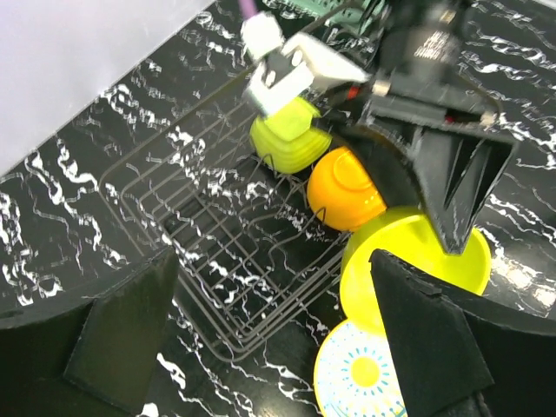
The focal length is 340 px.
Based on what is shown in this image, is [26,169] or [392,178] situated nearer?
[392,178]

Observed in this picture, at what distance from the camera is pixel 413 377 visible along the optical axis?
0.250ft

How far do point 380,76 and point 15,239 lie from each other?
0.530 m

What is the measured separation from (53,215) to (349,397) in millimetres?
460

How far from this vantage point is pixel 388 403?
9.0 centimetres

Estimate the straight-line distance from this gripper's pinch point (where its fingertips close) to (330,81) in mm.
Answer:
126

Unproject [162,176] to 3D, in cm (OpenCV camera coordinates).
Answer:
(-17.2, -5.1, 49.6)

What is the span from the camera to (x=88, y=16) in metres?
0.474

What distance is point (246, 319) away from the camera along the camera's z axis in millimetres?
418

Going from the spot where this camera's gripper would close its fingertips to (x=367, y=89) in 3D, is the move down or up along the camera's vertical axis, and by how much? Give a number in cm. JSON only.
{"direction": "up", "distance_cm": 8.9}

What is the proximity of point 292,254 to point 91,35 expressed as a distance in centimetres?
43.4

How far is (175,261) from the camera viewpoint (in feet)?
0.450

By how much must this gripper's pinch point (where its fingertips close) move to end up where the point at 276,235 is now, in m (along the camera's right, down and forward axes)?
(-0.002, 0.013, 0.304)

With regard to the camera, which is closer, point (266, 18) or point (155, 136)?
point (266, 18)

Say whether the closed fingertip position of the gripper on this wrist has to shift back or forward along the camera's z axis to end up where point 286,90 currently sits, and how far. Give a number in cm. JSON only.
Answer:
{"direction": "forward", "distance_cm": 5.2}

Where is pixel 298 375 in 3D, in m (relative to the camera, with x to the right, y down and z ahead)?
(0.022, 0.190, 0.391)

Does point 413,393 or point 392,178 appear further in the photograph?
point 392,178

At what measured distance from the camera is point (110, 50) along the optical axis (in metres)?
0.531

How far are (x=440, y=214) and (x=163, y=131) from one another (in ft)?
1.416

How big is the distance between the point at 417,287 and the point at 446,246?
0.480 feet

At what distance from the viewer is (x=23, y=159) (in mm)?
524

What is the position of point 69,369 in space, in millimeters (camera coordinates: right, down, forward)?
(-39, 29, 63)

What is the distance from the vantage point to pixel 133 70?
22.60 inches

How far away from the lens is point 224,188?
0.483m

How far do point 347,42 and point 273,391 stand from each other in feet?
1.767

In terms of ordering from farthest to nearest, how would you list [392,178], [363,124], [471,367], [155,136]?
[155,136]
[392,178]
[363,124]
[471,367]

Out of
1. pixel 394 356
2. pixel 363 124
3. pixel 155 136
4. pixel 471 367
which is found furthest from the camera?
pixel 155 136
